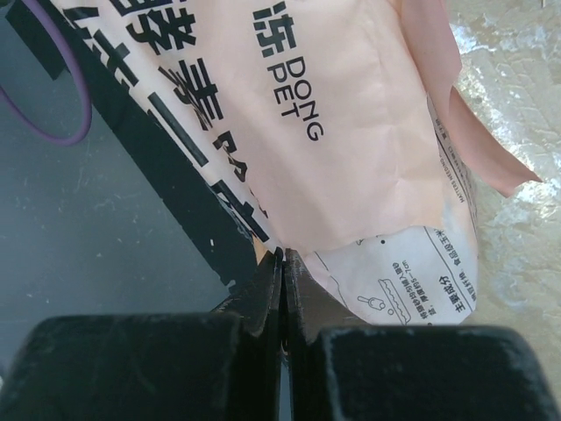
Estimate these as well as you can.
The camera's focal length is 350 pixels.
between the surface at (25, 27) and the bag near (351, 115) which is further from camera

That would be the surface at (25, 27).

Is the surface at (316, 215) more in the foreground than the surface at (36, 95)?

yes

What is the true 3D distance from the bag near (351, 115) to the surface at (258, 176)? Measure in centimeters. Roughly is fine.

Best guess: 4cm.

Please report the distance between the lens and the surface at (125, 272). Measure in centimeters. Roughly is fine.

It's 34cm away.

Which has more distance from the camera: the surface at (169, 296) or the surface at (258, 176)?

It's the surface at (169, 296).

